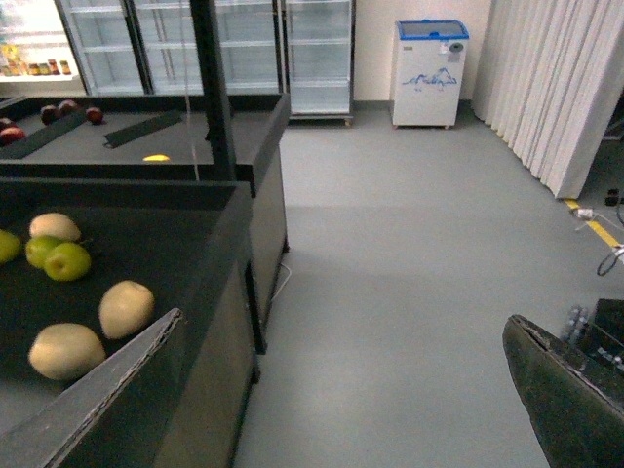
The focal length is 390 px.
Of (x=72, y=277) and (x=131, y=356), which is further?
(x=72, y=277)

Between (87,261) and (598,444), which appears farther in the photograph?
(87,261)

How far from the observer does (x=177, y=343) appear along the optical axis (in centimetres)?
9.5

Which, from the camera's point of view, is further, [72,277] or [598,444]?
[72,277]

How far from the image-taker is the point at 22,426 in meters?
0.063

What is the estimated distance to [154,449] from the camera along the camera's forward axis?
0.085 meters

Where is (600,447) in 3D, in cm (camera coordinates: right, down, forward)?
(5.3, 3.9, 7.1)

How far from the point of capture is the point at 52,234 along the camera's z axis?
0.800 metres

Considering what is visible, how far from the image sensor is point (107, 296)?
66.5 centimetres

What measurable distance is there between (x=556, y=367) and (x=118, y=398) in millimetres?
87

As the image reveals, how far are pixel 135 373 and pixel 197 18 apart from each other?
93.2 cm

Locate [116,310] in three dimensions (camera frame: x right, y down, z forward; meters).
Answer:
(-0.322, 0.118, 0.634)

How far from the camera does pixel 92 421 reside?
0.064 m

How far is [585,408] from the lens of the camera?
7.4 centimetres

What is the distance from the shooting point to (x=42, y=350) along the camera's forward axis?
55.1cm

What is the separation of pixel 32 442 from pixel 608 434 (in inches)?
3.81

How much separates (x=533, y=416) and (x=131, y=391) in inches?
3.46

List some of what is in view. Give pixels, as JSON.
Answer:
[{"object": "grey floor", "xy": [409, 253]}]
